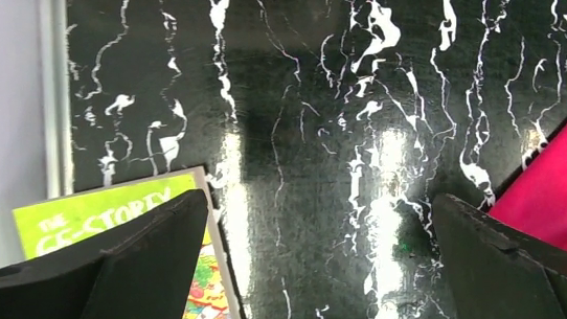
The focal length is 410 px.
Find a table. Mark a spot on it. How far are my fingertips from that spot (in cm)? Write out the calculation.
Where the fingertips would meet: pixel (319, 205), depth ≈ 14.9 cm
Table: pixel (334, 54), depth ≈ 31.6 cm
Ahead = object depth - fingertip depth = 31.6 - 14.9 = 16.7 cm
Right of the fingertips ≈ 0.9 cm
Down from the fingertips ≈ -9.5 cm
Total distance = sqrt(ahead^2 + right^2 + down^2) = sqrt(16.7^2 + 0.9^2 + (-9.5)^2) = 19.2 cm
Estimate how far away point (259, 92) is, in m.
0.314
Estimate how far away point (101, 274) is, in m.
0.079
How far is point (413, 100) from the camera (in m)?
0.326
